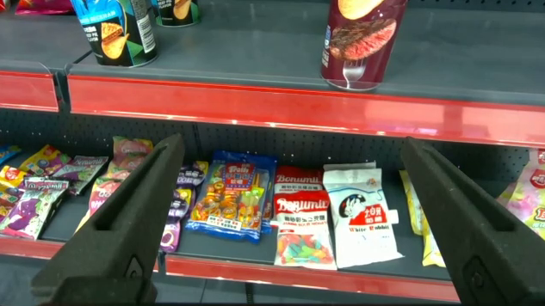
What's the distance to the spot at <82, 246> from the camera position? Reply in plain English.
Roughly 0.075 metres.
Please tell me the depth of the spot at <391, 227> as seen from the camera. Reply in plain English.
I'd say 0.600 metres.
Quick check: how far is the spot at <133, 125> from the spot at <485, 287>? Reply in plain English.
Roughly 0.792 metres.
